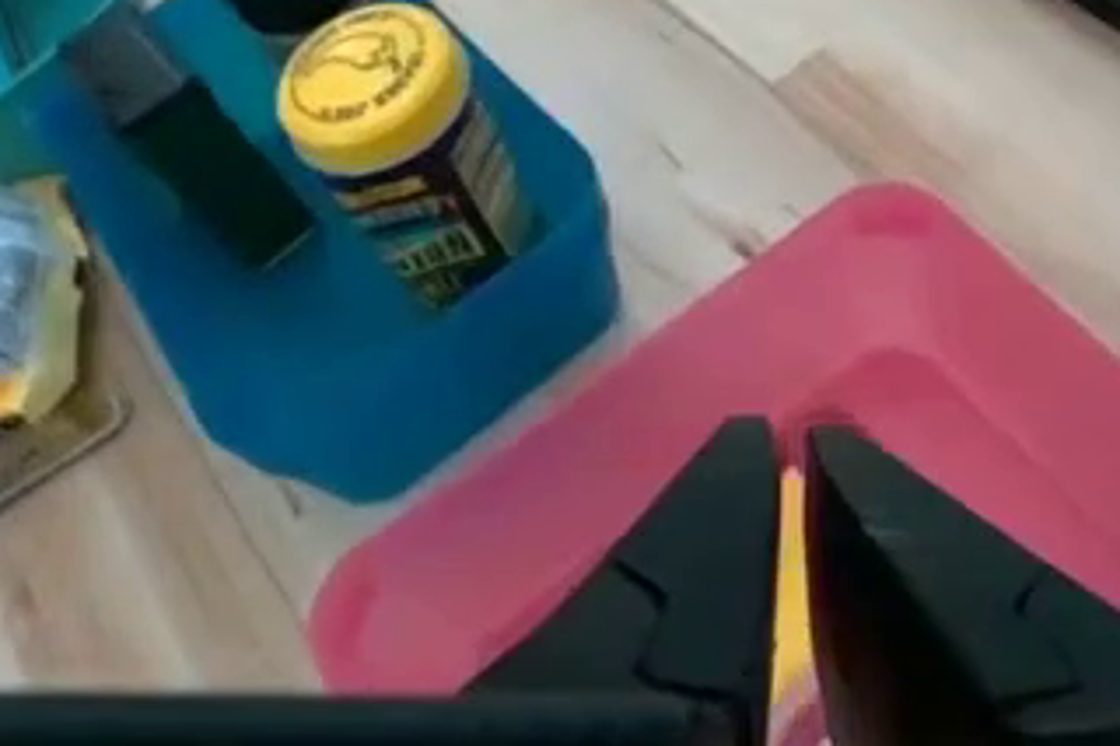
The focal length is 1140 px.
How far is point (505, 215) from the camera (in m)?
0.330
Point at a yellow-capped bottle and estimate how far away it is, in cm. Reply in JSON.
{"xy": [386, 124], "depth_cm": 27.9}
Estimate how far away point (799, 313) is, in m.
0.314
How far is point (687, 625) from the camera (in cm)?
6.6
